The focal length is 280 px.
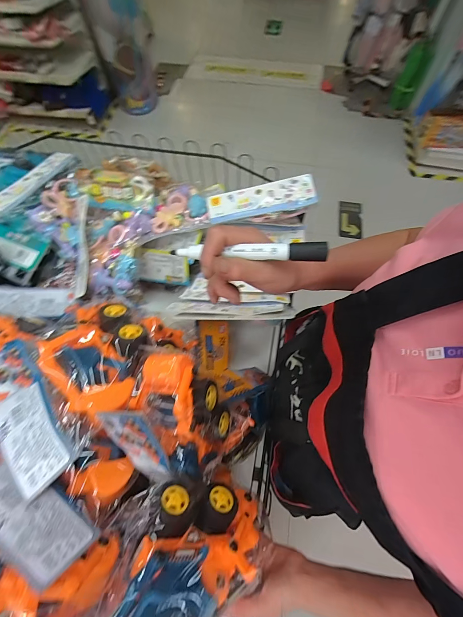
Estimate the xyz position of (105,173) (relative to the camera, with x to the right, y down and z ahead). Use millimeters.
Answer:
(-295, -315, 650)

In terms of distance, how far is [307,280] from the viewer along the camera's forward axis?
31.8 centimetres

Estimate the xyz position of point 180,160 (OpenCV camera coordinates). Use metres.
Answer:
(-0.137, -0.401, 0.751)

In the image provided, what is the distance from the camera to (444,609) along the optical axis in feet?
0.574

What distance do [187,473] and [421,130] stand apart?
7.583 ft

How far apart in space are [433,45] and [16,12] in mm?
2529

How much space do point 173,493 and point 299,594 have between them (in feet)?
0.648

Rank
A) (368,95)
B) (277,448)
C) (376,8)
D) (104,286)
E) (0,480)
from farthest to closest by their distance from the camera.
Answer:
(368,95) → (376,8) → (104,286) → (277,448) → (0,480)

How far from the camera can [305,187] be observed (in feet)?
2.000

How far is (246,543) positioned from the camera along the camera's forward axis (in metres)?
0.351

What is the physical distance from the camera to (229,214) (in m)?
0.614

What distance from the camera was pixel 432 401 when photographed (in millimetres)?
196

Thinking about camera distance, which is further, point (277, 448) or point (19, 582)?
point (277, 448)

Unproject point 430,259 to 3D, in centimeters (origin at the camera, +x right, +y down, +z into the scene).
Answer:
(16.8, -4.1, 23.6)

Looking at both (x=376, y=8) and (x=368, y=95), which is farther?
(x=368, y=95)

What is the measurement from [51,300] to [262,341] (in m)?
0.521

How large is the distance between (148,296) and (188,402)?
0.481m

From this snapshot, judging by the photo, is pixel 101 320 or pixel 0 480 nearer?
pixel 0 480

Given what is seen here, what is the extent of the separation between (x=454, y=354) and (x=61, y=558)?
42.1cm

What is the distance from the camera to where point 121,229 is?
64.8 centimetres

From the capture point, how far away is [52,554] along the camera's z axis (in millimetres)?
294

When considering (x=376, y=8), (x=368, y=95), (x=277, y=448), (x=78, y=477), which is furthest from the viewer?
(x=368, y=95)

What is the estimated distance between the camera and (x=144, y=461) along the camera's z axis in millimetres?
380
